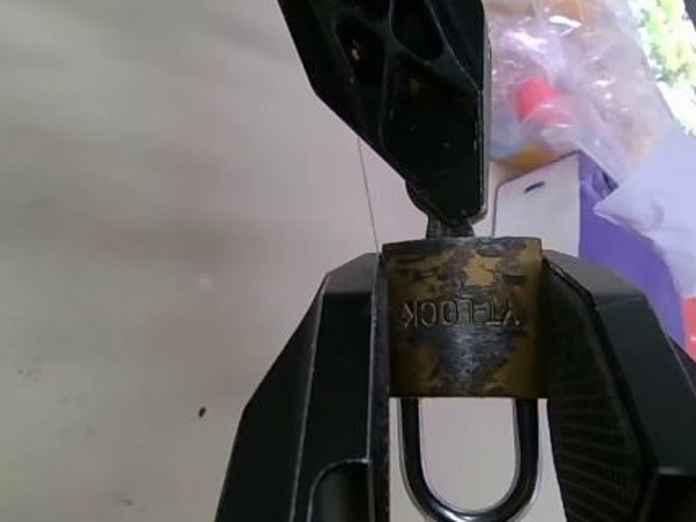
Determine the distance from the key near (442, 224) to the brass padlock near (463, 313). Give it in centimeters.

2.0 cm

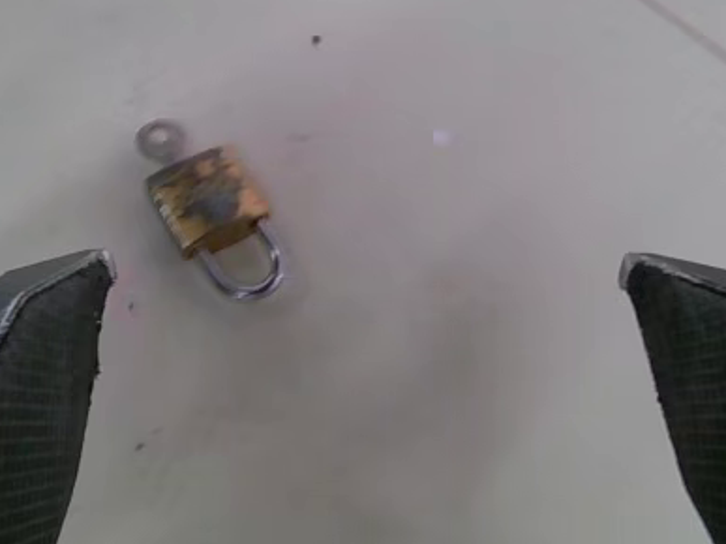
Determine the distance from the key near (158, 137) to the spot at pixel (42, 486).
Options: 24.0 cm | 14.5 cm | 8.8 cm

14.5 cm

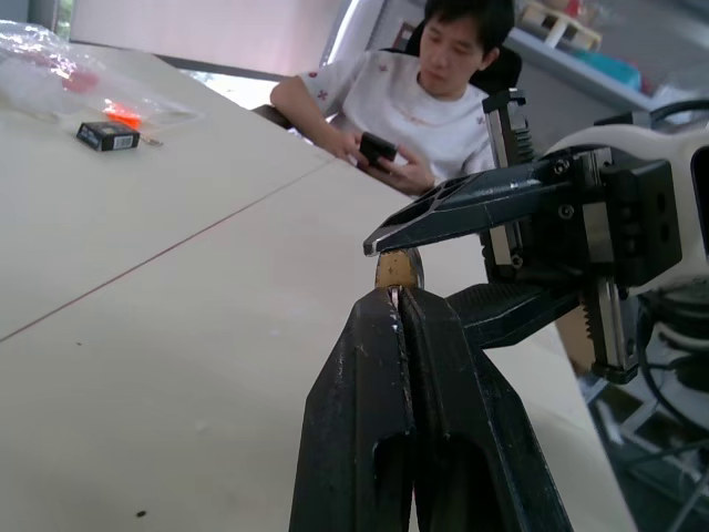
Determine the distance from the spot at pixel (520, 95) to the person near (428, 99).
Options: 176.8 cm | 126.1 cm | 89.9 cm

89.9 cm

